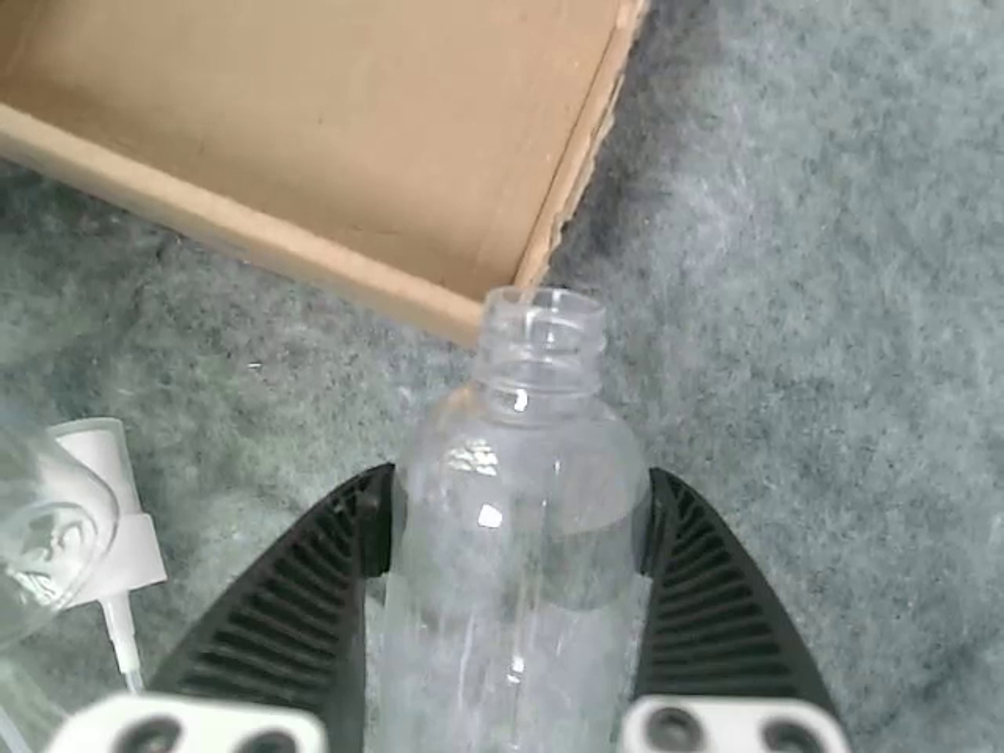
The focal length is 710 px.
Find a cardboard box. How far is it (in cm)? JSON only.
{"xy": [314, 127], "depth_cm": 18.4}
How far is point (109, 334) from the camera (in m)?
0.177
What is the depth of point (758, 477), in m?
0.184
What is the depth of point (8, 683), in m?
0.168
